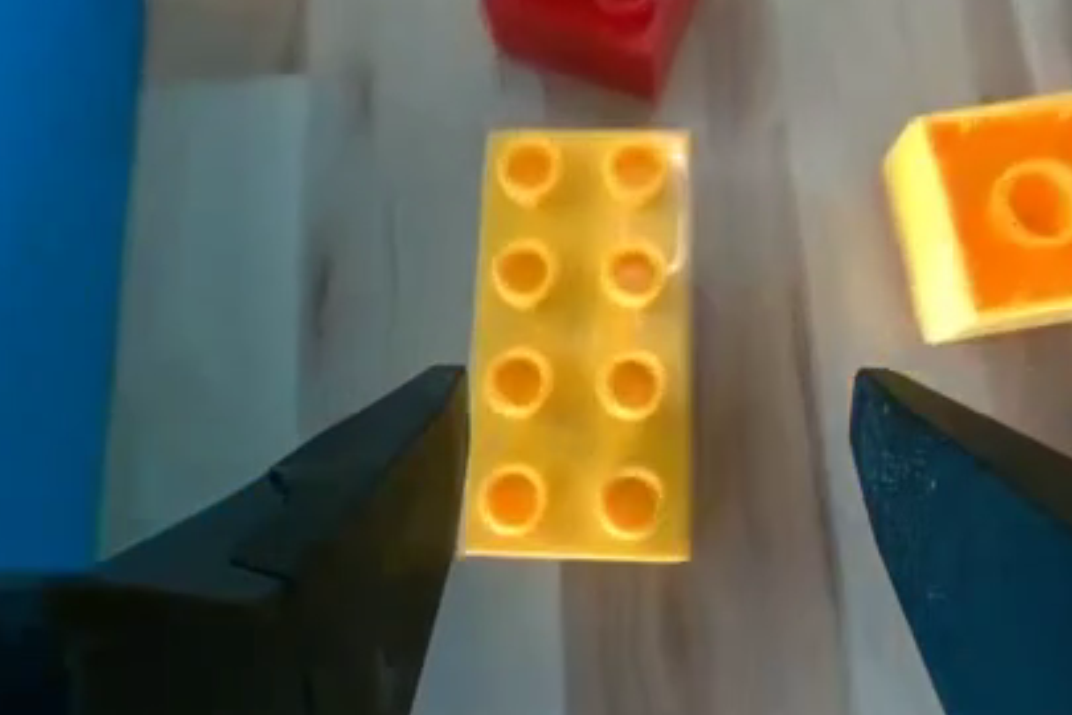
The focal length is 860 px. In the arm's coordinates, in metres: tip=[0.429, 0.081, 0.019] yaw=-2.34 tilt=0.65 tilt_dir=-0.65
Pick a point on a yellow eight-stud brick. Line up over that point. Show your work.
Yellow eight-stud brick: pixel (580, 350)
Going straight down, the gripper lands at: (678, 422)
Offset right in the picture ≈ -0.014 m
Offset up in the picture ≈ 0.010 m
Picture right, in the arm's axes = (cos(yaw), sin(yaw)) = (cos(-2.34), sin(-2.34)) = (-0.696, -0.718)
Picture up, in the arm's axes = (-sin(yaw), cos(yaw)) = (0.718, -0.696)
Move = offset right × picture right + offset up × picture up = -0.014 × (-0.696, -0.718) + 0.010 × (0.718, -0.696) = (0.017, 0.003) m
Target = tip + move = (0.429, 0.081) + (0.017, 0.003) = (0.446, 0.084) m
Length of the move = √(0.017² + 0.003²) = 0.017 m
Lined up already (within 0.02 m)? 0.017 < 0.02, so yes
